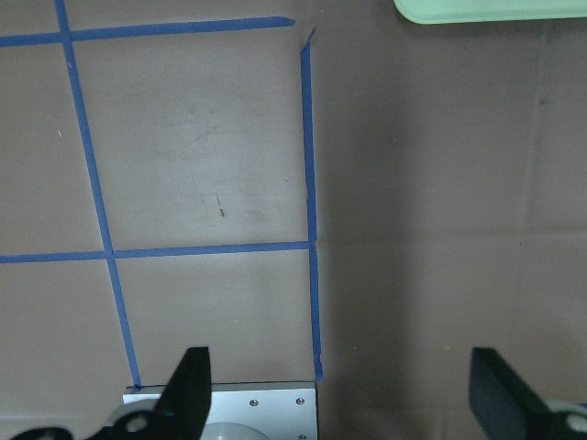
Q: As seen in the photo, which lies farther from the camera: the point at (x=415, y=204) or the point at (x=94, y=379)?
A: point at (x=94, y=379)
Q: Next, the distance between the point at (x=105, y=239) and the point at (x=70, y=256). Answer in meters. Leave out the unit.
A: 0.050
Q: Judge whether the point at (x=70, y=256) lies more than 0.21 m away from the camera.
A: yes
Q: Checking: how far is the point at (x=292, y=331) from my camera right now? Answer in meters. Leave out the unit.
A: 0.542
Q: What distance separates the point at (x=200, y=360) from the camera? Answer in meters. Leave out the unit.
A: 0.128
